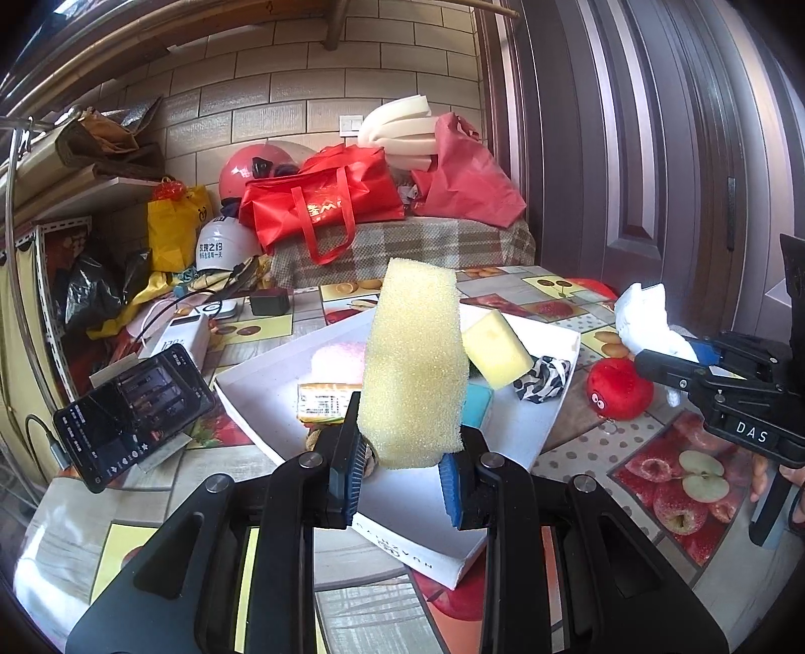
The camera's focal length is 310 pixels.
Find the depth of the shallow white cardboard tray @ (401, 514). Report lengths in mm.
167
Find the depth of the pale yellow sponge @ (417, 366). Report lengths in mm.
76
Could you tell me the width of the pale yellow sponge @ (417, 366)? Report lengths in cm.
2.7
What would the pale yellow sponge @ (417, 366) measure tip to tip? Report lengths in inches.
2.5
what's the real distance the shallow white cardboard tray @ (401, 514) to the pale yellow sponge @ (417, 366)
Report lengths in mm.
139
